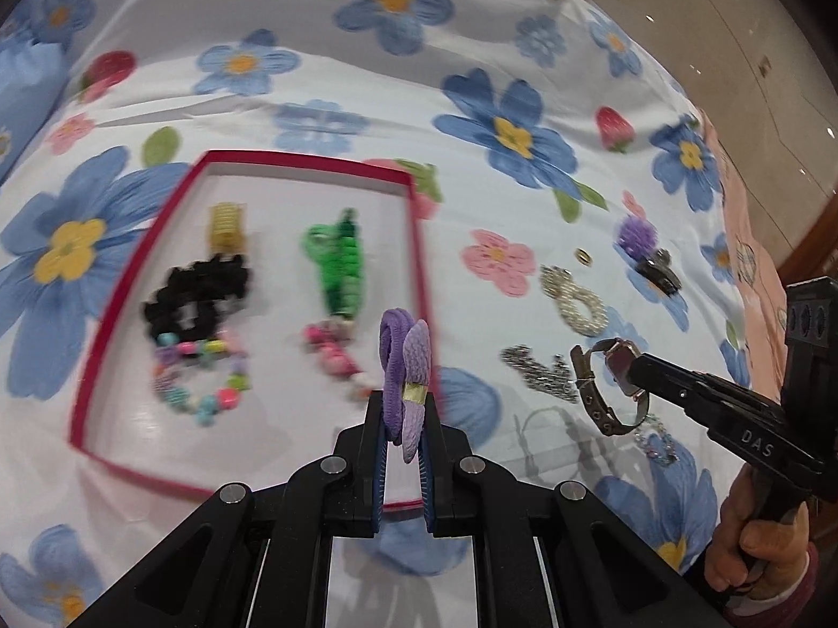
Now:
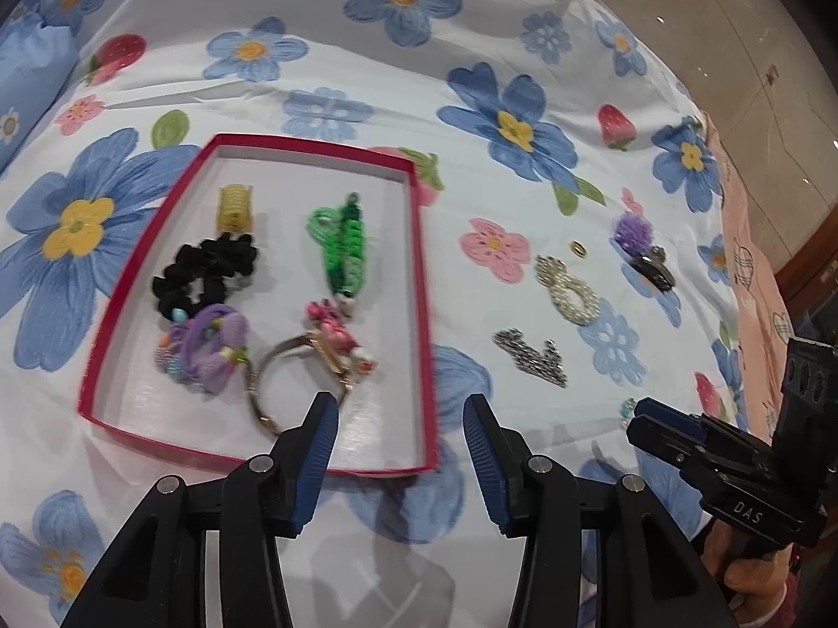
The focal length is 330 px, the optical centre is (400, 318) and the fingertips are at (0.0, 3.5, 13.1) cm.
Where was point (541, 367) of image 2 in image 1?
[551, 384]
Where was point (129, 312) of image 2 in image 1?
[120, 338]
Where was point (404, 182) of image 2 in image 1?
[401, 195]
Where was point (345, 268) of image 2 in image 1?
[342, 289]
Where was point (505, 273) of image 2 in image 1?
[510, 286]
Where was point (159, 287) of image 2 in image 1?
[152, 312]
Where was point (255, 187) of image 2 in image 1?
[247, 204]
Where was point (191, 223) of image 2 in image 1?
[182, 244]
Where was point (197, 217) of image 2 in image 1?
[188, 237]
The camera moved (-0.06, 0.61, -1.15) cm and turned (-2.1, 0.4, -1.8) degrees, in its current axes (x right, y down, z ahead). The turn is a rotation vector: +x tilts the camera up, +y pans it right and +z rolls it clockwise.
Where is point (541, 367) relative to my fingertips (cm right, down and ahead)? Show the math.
In image 1: (551, 384)
Lens distortion: small
Without the rotation = (551, 384) rotated by (2.1, -0.4, 1.8) degrees = (545, 376)
Parallax in y = 376 − 367 = 9 px, too small to triangulate
Depth ≈ 24.8 cm
Right of the camera ≈ 11.5 cm
Down from the camera ≈ 4.0 cm
From the fingertips = (right, down, depth) − fingertips = (11.5, 4.0, 24.8) − (0.0, 3.5, 13.1) = (11.5, 0.5, 11.7) cm
Between the fingers? no
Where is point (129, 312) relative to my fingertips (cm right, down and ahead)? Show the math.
In image 1: (120, 338)
Lens distortion: too large to triangulate
Depth ≈ 17.0 cm
Right of the camera ≈ -18.6 cm
Down from the camera ≈ -0.4 cm
From the fingertips = (right, down, depth) − fingertips = (-18.6, -0.4, 17.0) − (0.0, 3.5, 13.1) = (-18.6, -3.9, 3.9) cm
Between the fingers? no
